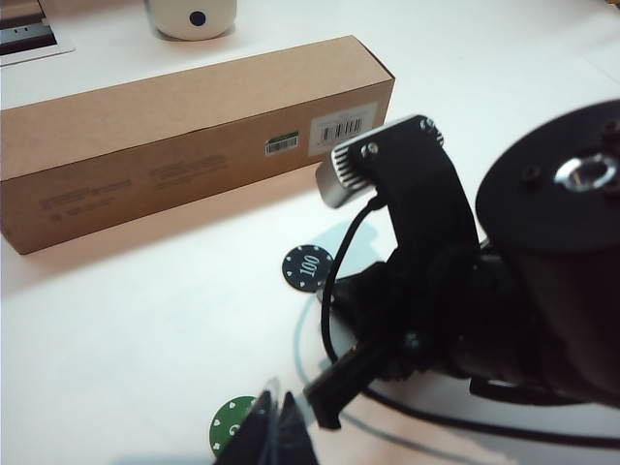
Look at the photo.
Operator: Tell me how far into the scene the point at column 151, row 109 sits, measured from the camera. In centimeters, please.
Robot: It's about 29.9 cm away.
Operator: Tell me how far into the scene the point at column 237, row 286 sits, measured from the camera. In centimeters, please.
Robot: It's about 30.4 cm away.
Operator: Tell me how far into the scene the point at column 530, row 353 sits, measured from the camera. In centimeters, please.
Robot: It's about 16.8 cm away.
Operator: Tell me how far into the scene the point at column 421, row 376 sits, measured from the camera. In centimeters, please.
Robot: It's about 28.0 cm away.
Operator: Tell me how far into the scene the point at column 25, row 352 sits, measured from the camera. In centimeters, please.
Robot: It's about 26.6 cm away.
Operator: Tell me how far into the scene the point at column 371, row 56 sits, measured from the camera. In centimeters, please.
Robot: It's about 35.8 cm away.
